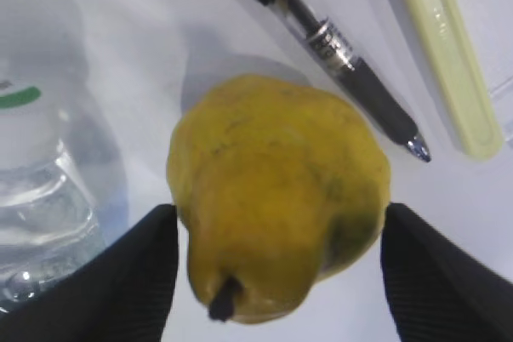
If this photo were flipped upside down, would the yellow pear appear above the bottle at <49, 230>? no
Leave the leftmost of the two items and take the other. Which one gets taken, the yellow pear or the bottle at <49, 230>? the yellow pear
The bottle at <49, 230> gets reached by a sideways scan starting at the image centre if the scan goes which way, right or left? left
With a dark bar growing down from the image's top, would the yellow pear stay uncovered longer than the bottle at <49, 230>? no
